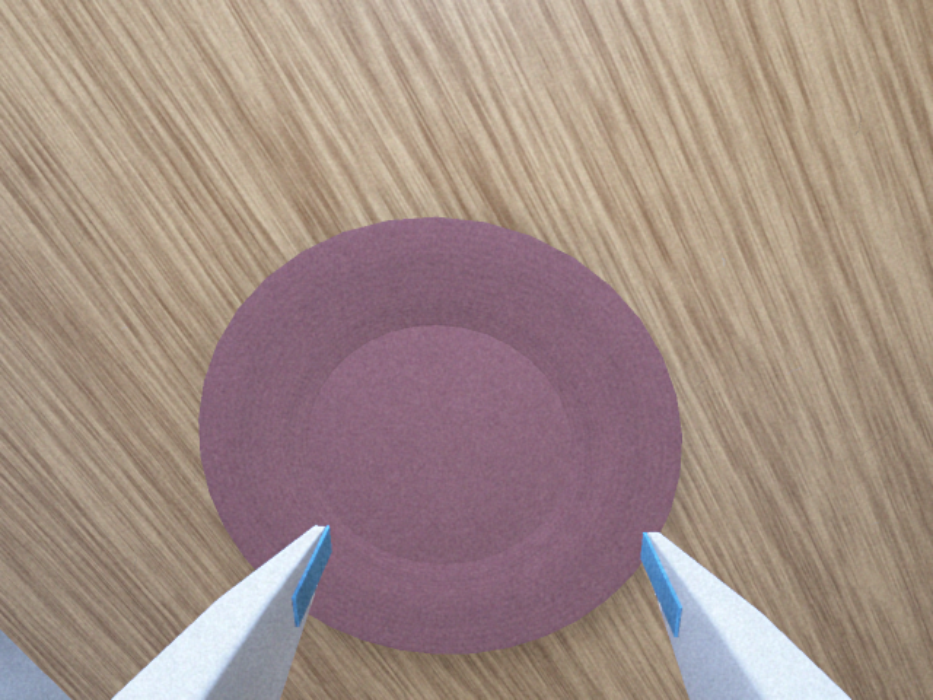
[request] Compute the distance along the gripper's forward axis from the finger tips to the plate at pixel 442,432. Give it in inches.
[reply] 4.6 in.
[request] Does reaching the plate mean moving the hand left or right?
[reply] Left.
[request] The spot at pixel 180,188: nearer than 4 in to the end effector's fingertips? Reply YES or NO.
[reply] NO.
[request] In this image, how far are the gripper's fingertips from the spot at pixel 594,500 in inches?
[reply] 5.4 in.
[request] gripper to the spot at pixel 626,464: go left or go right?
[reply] Right.
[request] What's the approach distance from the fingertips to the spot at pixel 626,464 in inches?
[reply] 4.3 in.
